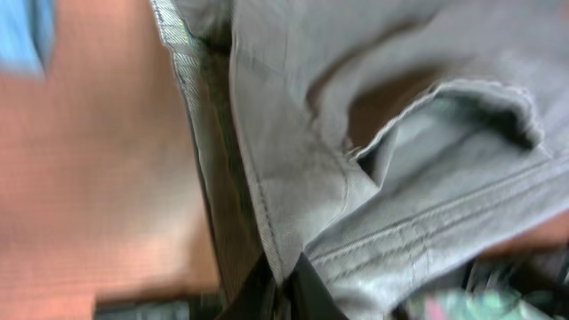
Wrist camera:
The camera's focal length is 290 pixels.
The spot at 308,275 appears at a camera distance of 7.3cm.
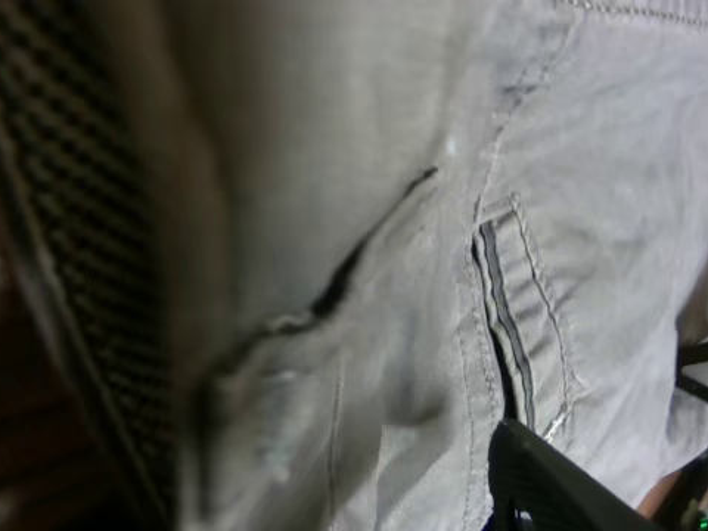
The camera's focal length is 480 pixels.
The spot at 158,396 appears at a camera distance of 8.3cm.
